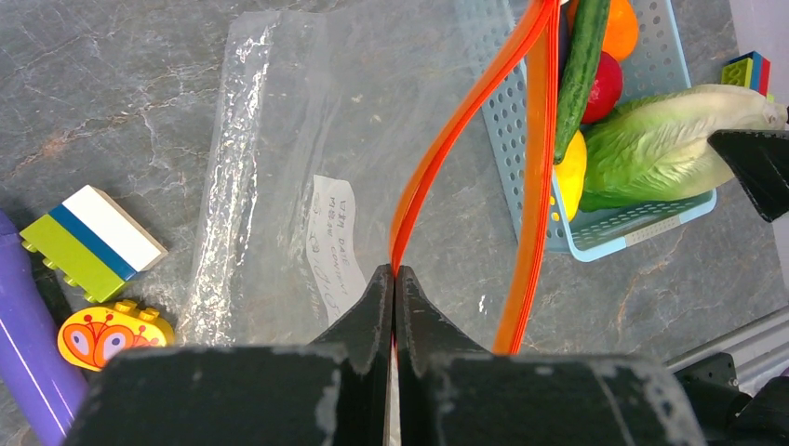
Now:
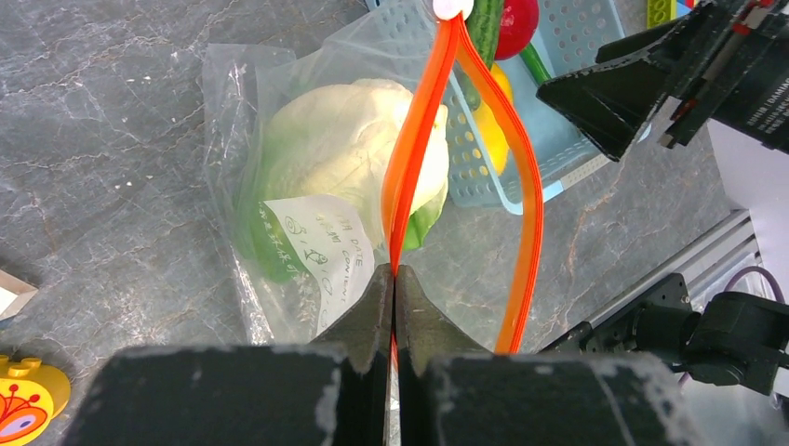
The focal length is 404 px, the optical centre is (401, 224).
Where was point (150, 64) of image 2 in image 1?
[288, 84]
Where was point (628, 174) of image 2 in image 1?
[685, 246]
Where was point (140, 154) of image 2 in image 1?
[265, 155]
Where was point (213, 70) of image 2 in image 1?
[335, 95]
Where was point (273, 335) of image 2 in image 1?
hidden
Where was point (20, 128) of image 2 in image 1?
[184, 120]
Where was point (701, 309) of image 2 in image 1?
[750, 394]
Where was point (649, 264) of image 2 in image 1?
[698, 338]
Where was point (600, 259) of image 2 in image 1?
[649, 324]
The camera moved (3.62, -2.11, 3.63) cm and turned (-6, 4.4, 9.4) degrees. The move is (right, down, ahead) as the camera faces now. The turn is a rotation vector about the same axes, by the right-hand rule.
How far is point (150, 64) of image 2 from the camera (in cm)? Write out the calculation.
In image 1: (288, 84)
Lens distortion: small
Without the rotation = (288, 84) rotated by (6, -4.4, -9.4) degrees = (222, 55)
Shift in x = 222 - 150 = 72 px
Pixels from centre = 222 - 401 = -179 px
Depth = (focal length * move right - pixels from centre * move ahead) / shift = (404 * 3.62 - (-179) * 3.63) / 72 = (1462.48 - (-649.77)) / 72 = 2112.25 / 72 = 29.3 cm
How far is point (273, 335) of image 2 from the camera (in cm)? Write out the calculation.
In image 1: hidden, so can't triangulate
Depth by eye ≈ 31.7 cm
